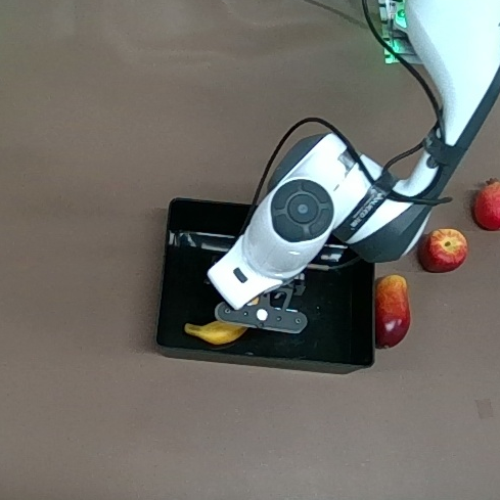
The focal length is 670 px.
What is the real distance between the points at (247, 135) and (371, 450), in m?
0.578
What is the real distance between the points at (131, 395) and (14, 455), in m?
0.200
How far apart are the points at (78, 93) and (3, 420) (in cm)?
60.4
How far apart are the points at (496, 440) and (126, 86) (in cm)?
86.1
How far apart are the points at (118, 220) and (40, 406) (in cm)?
33.8
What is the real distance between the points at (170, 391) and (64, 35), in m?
0.704
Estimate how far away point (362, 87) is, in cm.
123.2
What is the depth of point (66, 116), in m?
1.217
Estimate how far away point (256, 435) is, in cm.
103.6
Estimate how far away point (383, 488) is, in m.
1.008
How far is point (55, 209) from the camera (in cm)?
115.9
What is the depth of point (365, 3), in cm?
129.6
